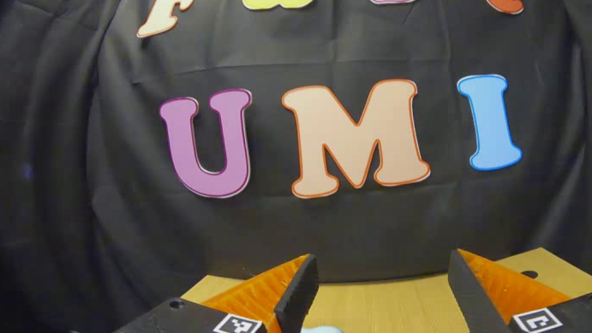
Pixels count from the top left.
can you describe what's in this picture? colorful letters are attached to a dark hanging backdrop, with a light wood surface and two black and orange gripper fingers with printed markers below.
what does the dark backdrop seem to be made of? black fabric
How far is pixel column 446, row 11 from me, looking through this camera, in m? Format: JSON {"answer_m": 0.568}
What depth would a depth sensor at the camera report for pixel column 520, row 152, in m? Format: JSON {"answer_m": 0.568}
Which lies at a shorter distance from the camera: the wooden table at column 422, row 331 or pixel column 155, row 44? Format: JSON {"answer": "wooden table at column 422, row 331"}
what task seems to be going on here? it's not clear, as the gripper is just open over the table and isn't visibly holding anything.
